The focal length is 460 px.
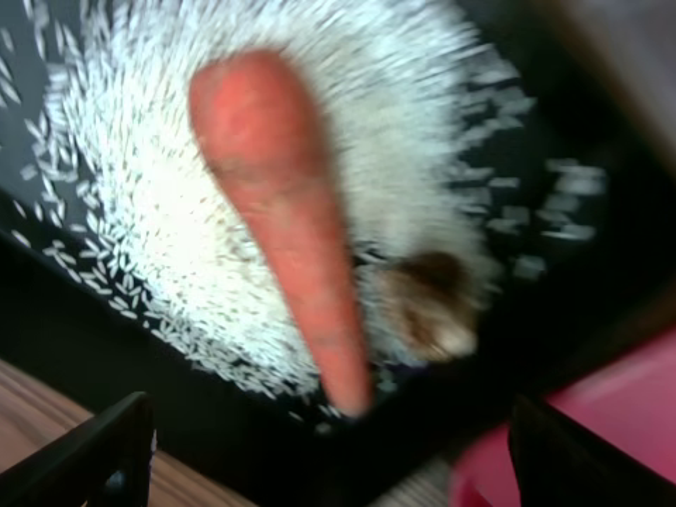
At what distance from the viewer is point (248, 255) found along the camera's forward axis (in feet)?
0.593

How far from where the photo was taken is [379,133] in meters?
0.161

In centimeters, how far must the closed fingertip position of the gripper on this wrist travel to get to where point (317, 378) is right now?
11.5

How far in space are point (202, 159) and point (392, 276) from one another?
0.085 metres

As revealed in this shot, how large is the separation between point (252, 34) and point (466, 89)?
0.074 metres

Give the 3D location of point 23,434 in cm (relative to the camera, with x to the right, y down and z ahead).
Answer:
(-15.9, 9.1, 22.7)

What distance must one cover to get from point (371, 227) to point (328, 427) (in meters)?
0.105

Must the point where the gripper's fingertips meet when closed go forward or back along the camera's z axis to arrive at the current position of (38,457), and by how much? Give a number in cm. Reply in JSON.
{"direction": "back", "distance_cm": 2.9}

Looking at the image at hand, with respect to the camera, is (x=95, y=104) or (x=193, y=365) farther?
(x=193, y=365)

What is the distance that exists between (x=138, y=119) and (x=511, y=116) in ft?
0.427

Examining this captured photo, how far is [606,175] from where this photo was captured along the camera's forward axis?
0.551ft

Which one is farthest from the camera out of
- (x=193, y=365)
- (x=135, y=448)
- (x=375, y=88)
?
(x=193, y=365)

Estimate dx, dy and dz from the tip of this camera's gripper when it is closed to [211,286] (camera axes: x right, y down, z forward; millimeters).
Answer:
(-50, -20, 91)

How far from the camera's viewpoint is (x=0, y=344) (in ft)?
0.662

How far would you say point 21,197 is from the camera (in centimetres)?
17.2

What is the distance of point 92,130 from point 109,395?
4.89 inches

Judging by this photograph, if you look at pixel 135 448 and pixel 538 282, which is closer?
pixel 135 448

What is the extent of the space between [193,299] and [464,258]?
4.39 inches

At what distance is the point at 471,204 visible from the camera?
172mm

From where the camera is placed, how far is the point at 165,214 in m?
0.173

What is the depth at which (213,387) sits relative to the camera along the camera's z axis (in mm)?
209

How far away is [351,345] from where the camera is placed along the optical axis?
7.44 inches

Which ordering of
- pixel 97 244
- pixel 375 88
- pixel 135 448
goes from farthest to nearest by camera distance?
1. pixel 97 244
2. pixel 375 88
3. pixel 135 448

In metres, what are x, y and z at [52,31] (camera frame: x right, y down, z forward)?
(-0.093, -0.072, 0.147)

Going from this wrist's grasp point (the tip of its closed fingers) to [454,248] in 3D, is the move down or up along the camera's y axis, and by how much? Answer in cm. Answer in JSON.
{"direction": "up", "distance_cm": 3.6}

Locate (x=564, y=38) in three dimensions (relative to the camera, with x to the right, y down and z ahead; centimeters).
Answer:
(7.4, -7.0, 14.9)

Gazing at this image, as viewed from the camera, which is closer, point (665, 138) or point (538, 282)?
point (665, 138)
